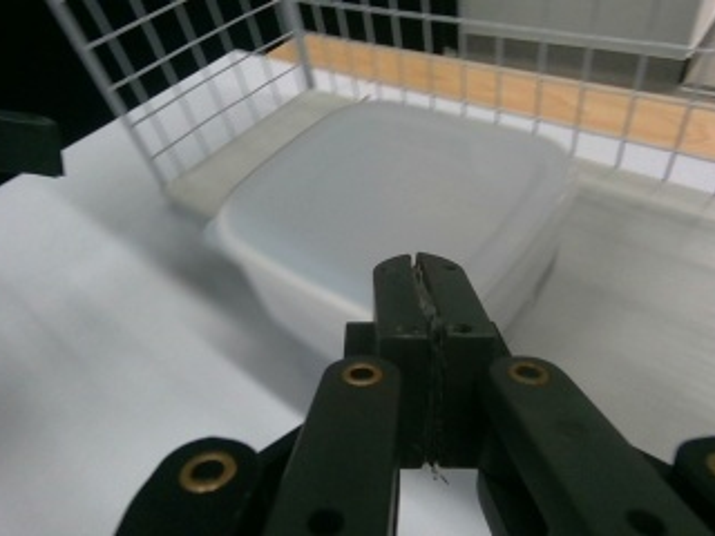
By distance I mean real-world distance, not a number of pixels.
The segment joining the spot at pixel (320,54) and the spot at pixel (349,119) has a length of 28.0 centimetres.
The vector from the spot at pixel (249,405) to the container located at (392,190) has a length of 12.2 centimetres.
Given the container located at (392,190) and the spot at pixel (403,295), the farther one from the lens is the container located at (392,190).
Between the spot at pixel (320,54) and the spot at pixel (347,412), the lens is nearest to the spot at pixel (347,412).
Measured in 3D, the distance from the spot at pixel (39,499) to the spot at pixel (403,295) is 22.2 centimetres.
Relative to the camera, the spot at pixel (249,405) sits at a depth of 23.1 centimetres.
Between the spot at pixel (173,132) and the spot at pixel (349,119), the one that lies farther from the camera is the spot at pixel (173,132).
